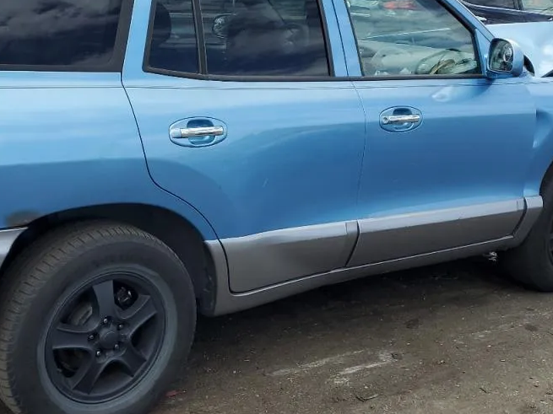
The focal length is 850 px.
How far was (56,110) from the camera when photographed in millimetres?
2790

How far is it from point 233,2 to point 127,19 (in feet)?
1.77

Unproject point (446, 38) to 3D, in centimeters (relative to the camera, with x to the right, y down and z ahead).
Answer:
(82, -83, 423)

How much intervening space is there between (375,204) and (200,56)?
1099mm

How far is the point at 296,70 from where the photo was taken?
3.59m

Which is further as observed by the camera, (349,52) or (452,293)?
(452,293)

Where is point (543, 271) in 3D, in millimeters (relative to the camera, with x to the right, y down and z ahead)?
(1463, 352, 4850)

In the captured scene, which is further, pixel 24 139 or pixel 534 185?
pixel 534 185

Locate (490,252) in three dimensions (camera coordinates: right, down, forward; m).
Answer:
(1.16, 0.25, 4.77)

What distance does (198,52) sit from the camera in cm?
327

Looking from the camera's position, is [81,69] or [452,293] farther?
[452,293]

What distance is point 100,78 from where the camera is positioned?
9.68 ft

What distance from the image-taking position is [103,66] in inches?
117

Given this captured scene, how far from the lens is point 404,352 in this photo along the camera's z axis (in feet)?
13.6

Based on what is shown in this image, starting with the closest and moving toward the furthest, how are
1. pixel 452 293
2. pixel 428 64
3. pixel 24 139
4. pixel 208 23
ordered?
pixel 24 139
pixel 208 23
pixel 428 64
pixel 452 293

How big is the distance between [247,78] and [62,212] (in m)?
0.97

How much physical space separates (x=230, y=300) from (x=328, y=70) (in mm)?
1079

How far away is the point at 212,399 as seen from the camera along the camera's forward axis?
356 centimetres

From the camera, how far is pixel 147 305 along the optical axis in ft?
10.4

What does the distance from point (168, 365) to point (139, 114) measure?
100 cm

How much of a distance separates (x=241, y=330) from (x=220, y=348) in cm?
25

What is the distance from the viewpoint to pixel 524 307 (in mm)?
4811

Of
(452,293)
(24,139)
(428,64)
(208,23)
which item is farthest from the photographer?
(452,293)
